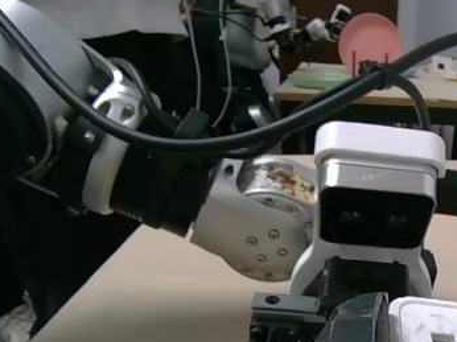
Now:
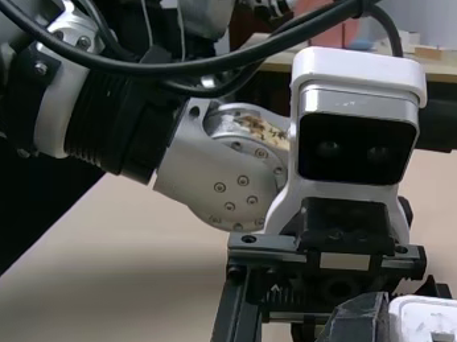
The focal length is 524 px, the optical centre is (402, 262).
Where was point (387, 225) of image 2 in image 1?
[407, 285]
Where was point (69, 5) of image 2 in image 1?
[117, 75]
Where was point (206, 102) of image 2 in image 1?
[240, 161]
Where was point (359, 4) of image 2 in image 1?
[382, 77]
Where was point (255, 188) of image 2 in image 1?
[285, 241]
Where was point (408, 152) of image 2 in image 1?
[427, 219]
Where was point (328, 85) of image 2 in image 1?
[348, 159]
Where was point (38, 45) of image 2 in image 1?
[87, 119]
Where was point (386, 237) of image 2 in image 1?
hidden
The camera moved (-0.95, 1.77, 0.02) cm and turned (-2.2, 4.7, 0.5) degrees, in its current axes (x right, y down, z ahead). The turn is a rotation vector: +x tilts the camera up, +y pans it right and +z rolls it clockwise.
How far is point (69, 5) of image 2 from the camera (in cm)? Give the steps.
Same point in image 1: (117, 75)
Lens distortion: too large to triangulate
Estimated depth: about 23.0 cm
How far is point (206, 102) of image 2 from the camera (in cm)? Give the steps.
Same point in image 1: (240, 161)
Lens distortion: small
Corrected for the turn = (240, 161) rotated by (2.2, -4.7, -0.5) degrees = (189, 138)
Disparity in y = 138 - 102 = 36 px
Pixels from centre = 138 - 262 = -124 px
Depth = (focal length * move down - pixels from centre * move ahead) / disparity = (524 * 1.77 - (-124) * 0.02) / 36 = (927.48 - (-2.48)) / 36 = 929.96 / 36 = 25.8 cm
